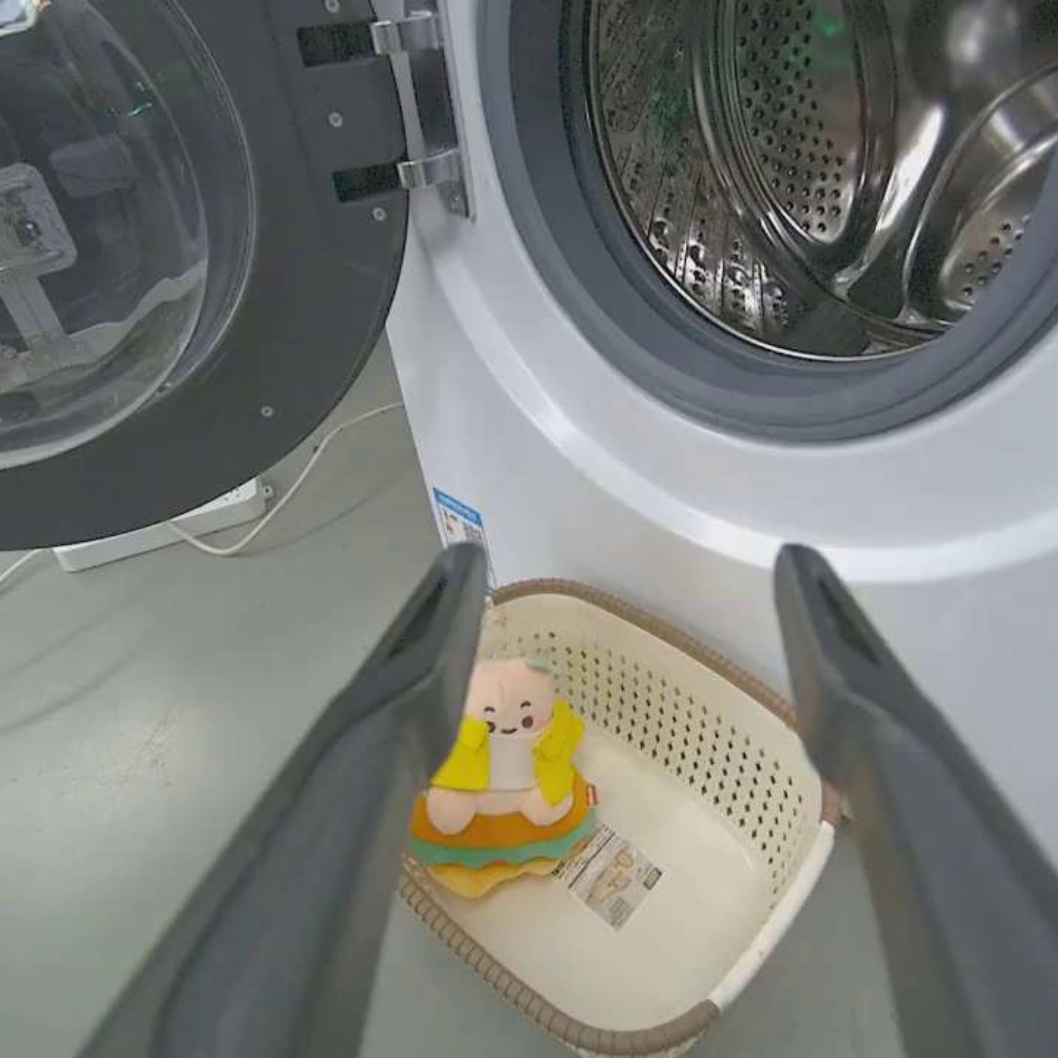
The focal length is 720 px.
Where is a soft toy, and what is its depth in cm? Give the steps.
Position in the image: (504, 805)
Edges: (471, 895), (556, 697)
Apparent size = sqrt((556 - 471)**2 + (895 - 697)**2) = 215 px
True size ~ 15.1 cm
Distance from the camera = focal length * true size / apparent size = 720 * 15.1 / 215 = 50.6 cm
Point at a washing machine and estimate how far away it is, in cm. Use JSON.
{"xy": [1014, 296], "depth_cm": 29.0}
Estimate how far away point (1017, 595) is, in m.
0.338
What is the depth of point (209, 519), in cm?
88.8
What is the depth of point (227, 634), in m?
0.761
